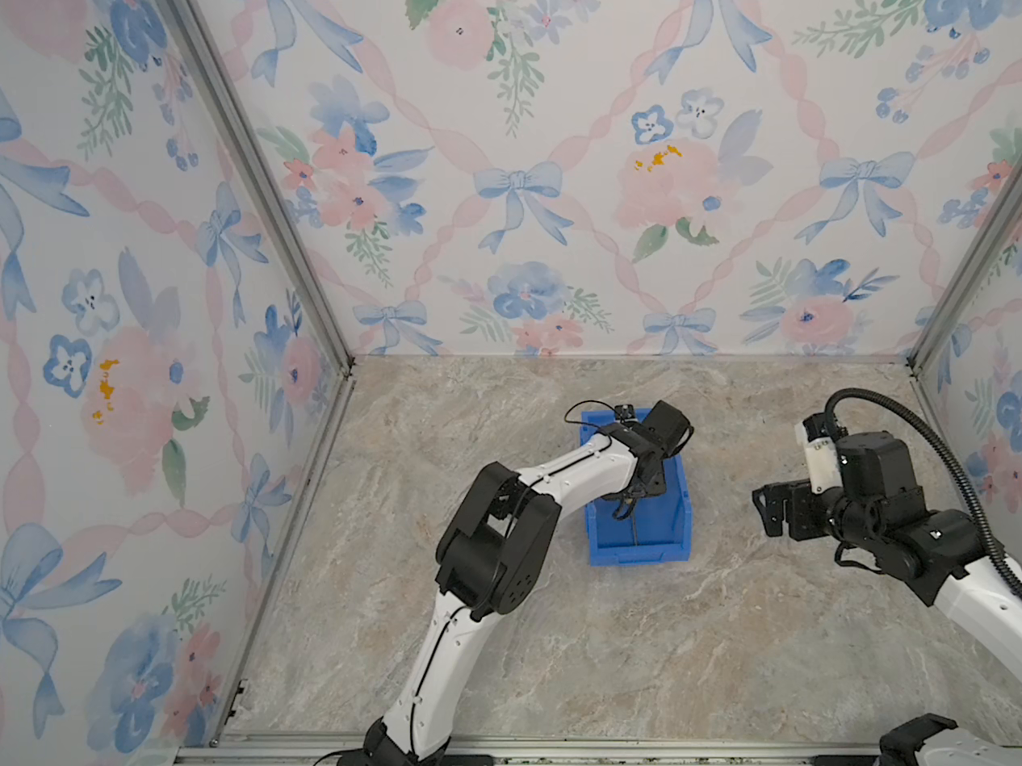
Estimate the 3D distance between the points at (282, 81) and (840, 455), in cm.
89.6
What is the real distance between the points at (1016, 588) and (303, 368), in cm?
112.2
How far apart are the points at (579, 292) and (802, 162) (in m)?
0.436
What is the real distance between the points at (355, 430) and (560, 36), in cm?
73.3
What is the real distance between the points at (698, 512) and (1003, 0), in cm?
81.1
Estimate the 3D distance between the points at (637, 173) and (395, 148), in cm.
37.5
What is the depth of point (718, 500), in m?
1.022
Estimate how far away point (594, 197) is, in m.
1.000
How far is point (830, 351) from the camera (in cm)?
125.5
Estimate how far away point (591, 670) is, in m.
0.848
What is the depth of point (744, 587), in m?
0.926
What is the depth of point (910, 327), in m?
1.205
